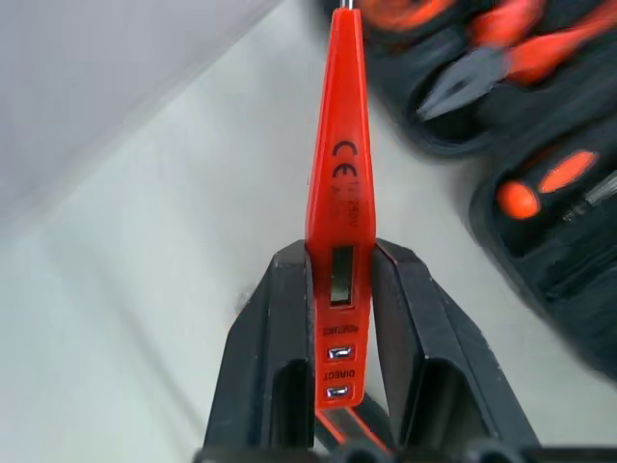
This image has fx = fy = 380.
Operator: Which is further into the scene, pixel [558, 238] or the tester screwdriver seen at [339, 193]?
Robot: pixel [558, 238]
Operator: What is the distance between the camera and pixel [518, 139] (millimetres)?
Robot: 188 millimetres
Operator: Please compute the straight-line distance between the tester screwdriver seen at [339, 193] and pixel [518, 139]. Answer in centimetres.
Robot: 14.5 centimetres
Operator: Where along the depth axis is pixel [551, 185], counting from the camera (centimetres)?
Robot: 18.7 centimetres
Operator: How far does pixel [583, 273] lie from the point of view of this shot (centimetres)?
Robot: 19.0 centimetres
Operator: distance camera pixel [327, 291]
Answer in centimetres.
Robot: 9.7 centimetres
